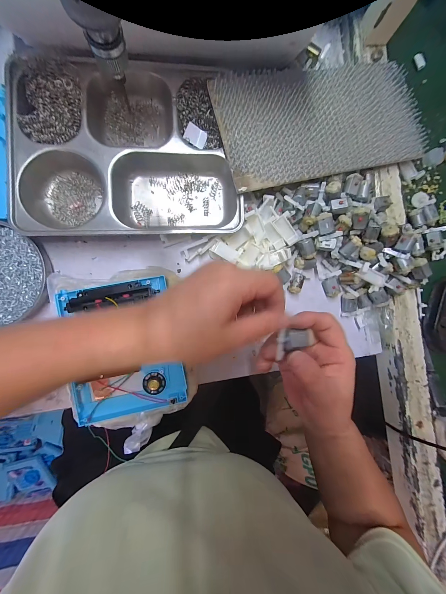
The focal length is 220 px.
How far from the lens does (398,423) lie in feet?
1.166

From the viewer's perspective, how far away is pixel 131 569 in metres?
0.164

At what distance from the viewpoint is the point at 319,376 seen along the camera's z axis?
0.188 metres

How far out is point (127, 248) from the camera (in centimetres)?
31.8

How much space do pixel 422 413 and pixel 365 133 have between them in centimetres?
42.3

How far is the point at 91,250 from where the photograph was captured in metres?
0.313

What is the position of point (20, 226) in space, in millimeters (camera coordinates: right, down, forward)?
(-241, -84, 265)

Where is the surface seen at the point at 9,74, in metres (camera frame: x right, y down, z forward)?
(-0.252, -0.264, 0.264)

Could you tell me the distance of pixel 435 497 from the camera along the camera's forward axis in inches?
13.56

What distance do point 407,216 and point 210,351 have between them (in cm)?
38.8

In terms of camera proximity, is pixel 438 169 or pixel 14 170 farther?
pixel 438 169

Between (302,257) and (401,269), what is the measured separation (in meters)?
0.135

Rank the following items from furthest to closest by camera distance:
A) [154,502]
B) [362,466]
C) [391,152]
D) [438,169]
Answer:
[438,169] > [391,152] > [362,466] > [154,502]

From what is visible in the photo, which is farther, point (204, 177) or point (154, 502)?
point (204, 177)

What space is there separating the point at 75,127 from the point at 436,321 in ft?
1.881

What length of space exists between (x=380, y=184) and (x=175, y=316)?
375mm

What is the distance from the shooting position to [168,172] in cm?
31.4

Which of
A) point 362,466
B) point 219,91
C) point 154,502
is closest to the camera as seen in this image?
point 154,502

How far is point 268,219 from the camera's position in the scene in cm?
30.7

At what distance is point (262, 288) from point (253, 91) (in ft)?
0.924

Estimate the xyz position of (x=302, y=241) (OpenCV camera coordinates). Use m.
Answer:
(0.111, -0.077, 0.312)

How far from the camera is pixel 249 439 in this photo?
1.605 feet

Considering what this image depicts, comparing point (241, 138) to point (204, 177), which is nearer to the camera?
point (241, 138)
